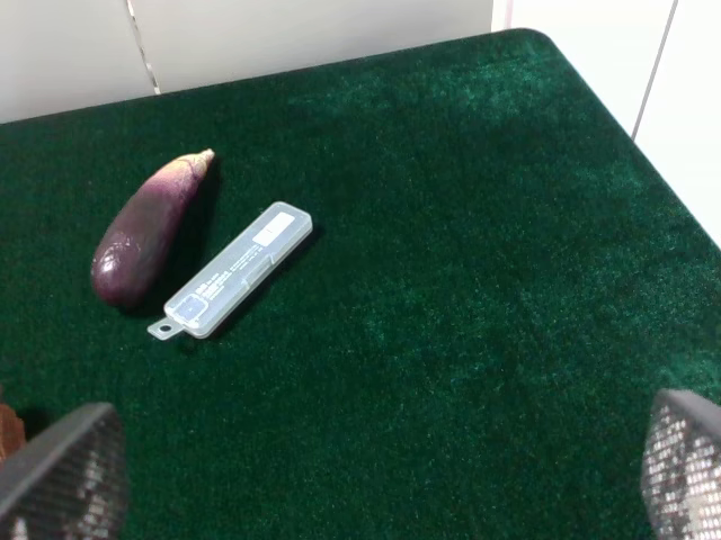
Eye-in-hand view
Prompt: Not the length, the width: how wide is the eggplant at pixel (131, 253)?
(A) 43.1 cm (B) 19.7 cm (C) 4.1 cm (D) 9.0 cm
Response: (C)

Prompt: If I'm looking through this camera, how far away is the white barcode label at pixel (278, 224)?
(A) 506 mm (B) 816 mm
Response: (A)

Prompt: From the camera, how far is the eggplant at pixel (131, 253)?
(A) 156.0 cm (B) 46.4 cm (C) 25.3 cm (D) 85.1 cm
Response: (B)

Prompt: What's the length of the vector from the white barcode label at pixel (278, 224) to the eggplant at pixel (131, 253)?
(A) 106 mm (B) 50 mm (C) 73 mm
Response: (A)

